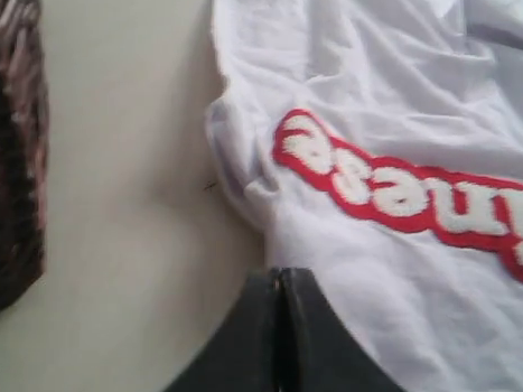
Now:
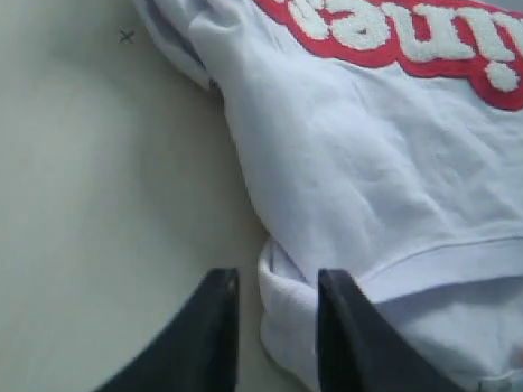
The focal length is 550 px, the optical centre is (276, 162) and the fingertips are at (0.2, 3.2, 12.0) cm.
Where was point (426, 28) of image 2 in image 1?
[463, 203]
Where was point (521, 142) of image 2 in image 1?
out of view
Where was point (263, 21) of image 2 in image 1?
[301, 189]
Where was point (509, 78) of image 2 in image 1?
out of view
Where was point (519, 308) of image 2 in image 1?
out of view
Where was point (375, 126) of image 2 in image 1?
[396, 283]
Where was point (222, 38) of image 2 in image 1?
[265, 200]
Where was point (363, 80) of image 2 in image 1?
[392, 242]
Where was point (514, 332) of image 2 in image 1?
out of view
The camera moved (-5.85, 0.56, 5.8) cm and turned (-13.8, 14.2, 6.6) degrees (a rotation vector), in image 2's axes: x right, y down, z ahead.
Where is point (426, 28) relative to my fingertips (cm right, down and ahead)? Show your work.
Match in image 1: (463, 203)
Lens distortion: small
Corrected for the turn = (463, 203) rotated by (13.8, -14.2, -6.6) degrees = (317, 57)
Parallax in x = 317 - 426 = -109 px
Pixels from centre = 317 - 276 = 41 px
Depth = (focal length * move right - pixels from centre * move ahead) / parallax = (550 * (-5.85) - 41 * 5.8) / (-109) = (-3217.5 - 237.8) / (-109) = -3455.3 / (-109) = 31.7 cm
Right of the camera: about 8.5 cm
Down from the camera: about -7.6 cm
From the fingertips = (right, down, depth) - fingertips = (8.5, -7.6, 31.7) - (0.2, 3.2, 12.0) = (8.3, -10.8, 19.7) cm
Between the fingers? no
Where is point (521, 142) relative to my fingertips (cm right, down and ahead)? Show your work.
Match in image 1: out of view, so can't triangulate
Depth: about 29.6 cm
Right of the camera: about 13.0 cm
Down from the camera: about -1.0 cm
From the fingertips = (right, down, depth) - fingertips = (13.0, -1.0, 29.6) - (0.2, 3.2, 12.0) = (12.8, -4.2, 17.6) cm
Between the fingers? no
